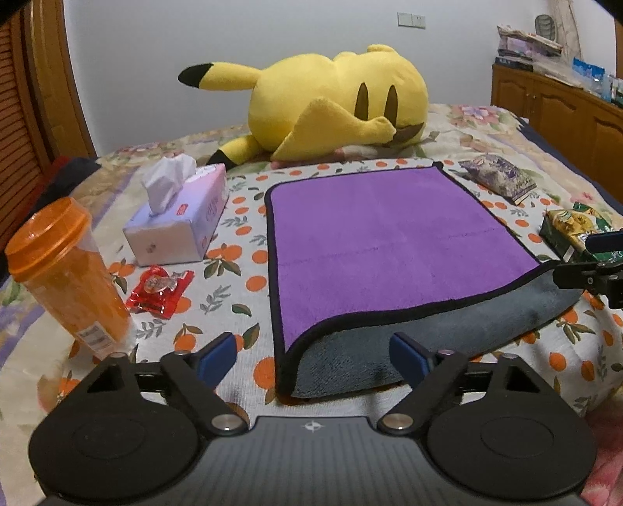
Operator: What is the true 3D distance from the spot at pixel x=285, y=278 to the spot at pixel x=186, y=447?
Robot: 227 mm
Operator: Which is nearer to us in this shot, the spot at pixel x=485, y=371 or the spot at pixel x=427, y=78?
Robot: the spot at pixel x=485, y=371
Operator: Would you say the spot at pixel x=399, y=129 or the spot at pixel x=186, y=447 is farther from the camera?
Robot: the spot at pixel x=399, y=129
Operator: Is the spot at pixel x=299, y=77 more distant from the camera than 270 mm?
Robot: yes
Operator: Depth to the spot at pixel x=120, y=154, please.
Robot: 684 mm
Operator: Camera distance of the spot at pixel x=285, y=278?
Robot: 273 mm
Operator: What's the as-the-crow-flies distance from the spot at pixel x=399, y=129 to the spot at pixel x=120, y=154?
Robot: 780 mm
Operator: What's the as-the-crow-flies distance from the spot at pixel x=299, y=77 to the spot at pixel x=485, y=371?
Robot: 558 mm
